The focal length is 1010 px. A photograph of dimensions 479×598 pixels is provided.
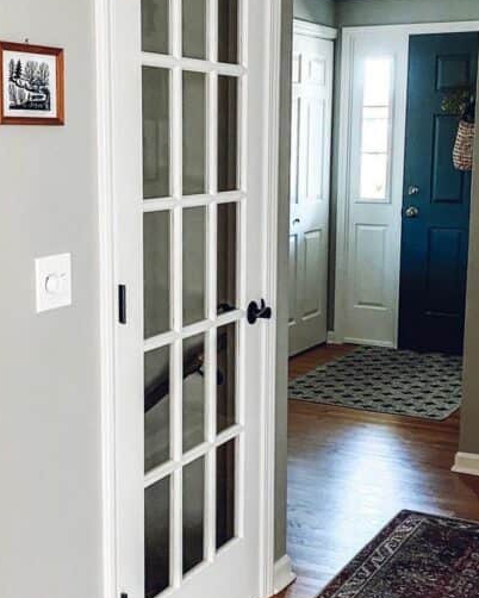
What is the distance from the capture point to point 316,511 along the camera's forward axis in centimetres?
394

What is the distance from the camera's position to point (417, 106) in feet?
22.0

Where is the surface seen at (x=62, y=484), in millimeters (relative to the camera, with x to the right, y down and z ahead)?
(-384, 402, 2196)

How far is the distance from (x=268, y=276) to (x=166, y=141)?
0.68 meters

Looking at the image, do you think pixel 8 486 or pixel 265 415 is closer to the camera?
pixel 8 486

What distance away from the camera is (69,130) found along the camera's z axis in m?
2.13

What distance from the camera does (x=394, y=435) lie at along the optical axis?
499cm

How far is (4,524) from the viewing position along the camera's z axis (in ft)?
6.66

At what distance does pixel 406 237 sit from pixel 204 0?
4411 millimetres

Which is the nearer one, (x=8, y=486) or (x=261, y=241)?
(x=8, y=486)

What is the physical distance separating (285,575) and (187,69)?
167 centimetres

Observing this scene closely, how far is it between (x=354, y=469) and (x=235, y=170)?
6.61 ft

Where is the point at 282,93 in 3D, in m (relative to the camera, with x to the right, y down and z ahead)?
(0.13, -0.62, 3.07)

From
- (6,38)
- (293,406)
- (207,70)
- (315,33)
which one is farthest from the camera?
(315,33)

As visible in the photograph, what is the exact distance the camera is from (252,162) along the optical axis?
9.53ft

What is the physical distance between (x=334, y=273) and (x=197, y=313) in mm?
4537

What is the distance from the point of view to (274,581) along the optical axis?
3230 millimetres

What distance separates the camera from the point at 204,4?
263cm

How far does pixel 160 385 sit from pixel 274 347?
0.61 metres

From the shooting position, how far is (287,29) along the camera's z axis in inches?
121

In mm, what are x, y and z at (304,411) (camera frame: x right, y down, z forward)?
(346, 600, 5393)

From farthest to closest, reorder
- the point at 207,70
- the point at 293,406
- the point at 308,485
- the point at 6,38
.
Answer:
the point at 293,406 → the point at 308,485 → the point at 207,70 → the point at 6,38

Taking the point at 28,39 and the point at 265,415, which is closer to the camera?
the point at 28,39
